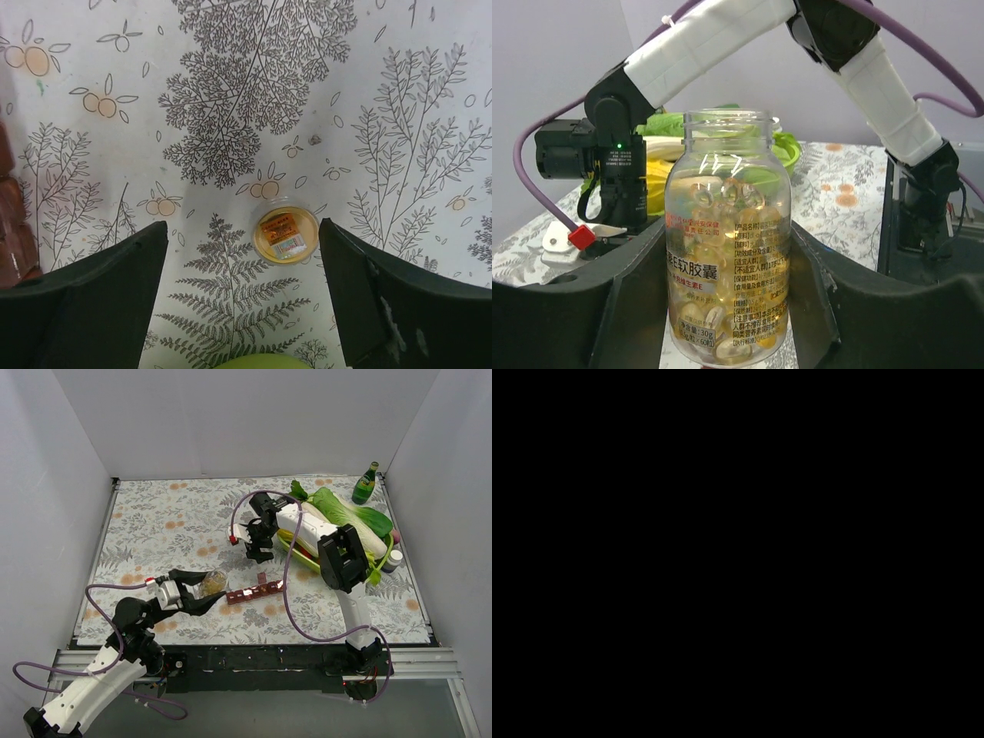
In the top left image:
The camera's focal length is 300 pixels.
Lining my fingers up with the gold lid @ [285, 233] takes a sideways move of 0.9 in to the right.
